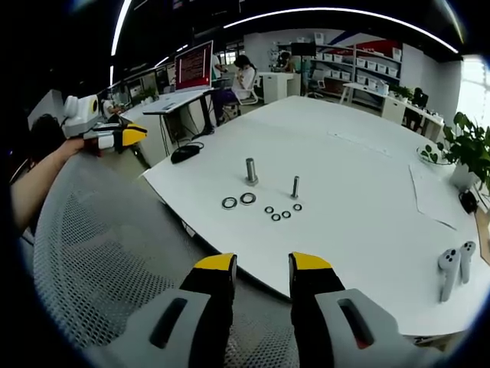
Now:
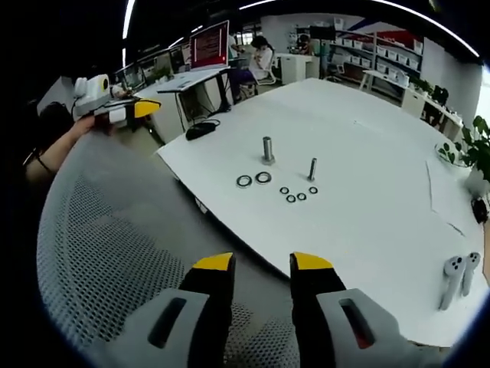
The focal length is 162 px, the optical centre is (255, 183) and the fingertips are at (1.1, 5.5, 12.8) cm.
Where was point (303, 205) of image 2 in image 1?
[288, 222]
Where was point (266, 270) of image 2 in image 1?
[258, 288]
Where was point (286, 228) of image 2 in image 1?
[273, 246]
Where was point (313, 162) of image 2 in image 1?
[296, 180]
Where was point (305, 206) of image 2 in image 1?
[290, 223]
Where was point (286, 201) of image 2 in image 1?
[271, 219]
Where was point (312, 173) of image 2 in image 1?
[295, 191]
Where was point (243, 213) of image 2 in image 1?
[229, 234]
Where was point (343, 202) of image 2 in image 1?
[328, 216]
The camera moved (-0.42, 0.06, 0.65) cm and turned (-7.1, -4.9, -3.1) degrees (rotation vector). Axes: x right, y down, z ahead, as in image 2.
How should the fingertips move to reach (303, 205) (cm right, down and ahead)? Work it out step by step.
In image 1: (288, 222)
Lens distortion: small
Corrected for the turn = (288, 222) rotated by (7.1, 4.9, 3.1) degrees = (300, 204)
Shift in x = 300 - 303 = -3 px, too small to triangulate
Depth: about 30.7 cm
Right of the camera: about 9.4 cm
Down from the camera: about 4.2 cm
From the fingertips = (right, down, depth) - fingertips = (9.4, 4.2, 30.7) - (1.1, 5.5, 12.8) = (8.3, -1.3, 17.9) cm
Between the fingers? no
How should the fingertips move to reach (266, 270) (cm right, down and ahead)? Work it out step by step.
In image 1: (258, 288)
Lens distortion: too large to triangulate
Depth: about 23.7 cm
Right of the camera: about 1.8 cm
Down from the camera: about 14.2 cm
From the fingertips = (right, down, depth) - fingertips = (1.8, 14.2, 23.7) - (1.1, 5.5, 12.8) = (0.7, 8.7, 10.9) cm
Between the fingers? no
